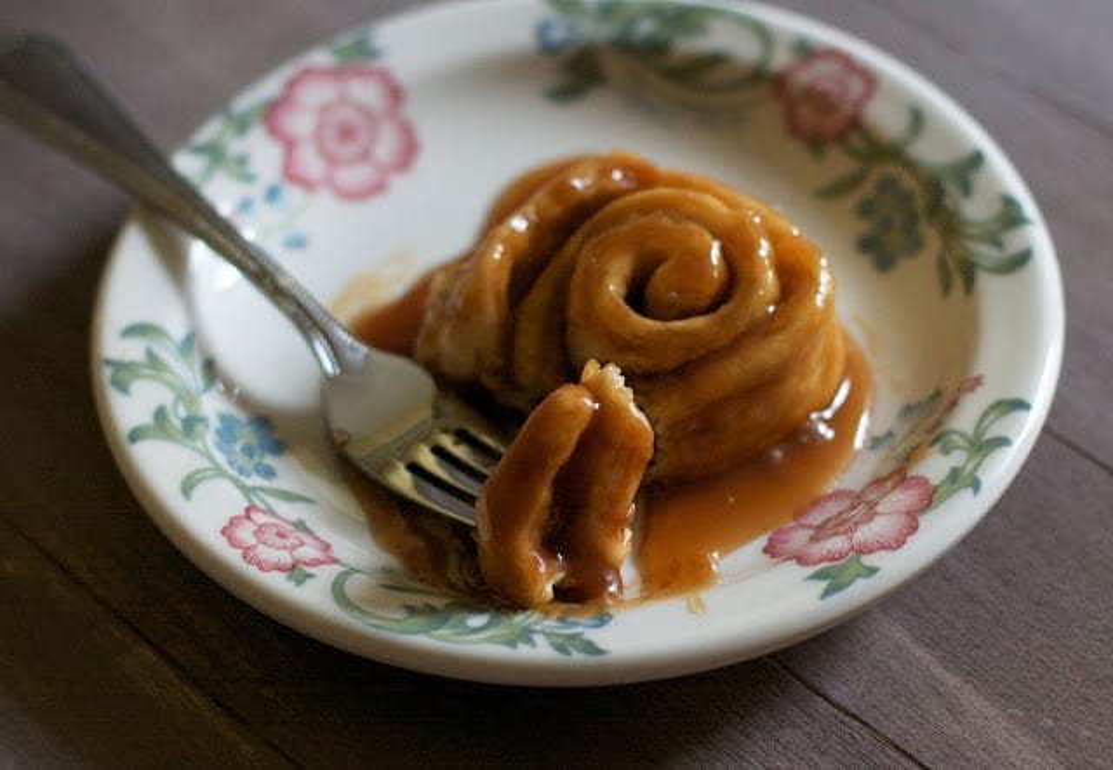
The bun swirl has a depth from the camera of 39cm.
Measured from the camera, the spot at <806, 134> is 44cm away.
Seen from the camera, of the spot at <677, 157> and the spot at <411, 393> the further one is the spot at <677, 157>.
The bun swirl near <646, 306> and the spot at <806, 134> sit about 8cm from each other.
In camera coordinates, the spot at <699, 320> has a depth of 38cm.
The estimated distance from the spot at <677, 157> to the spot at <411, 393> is 10cm.
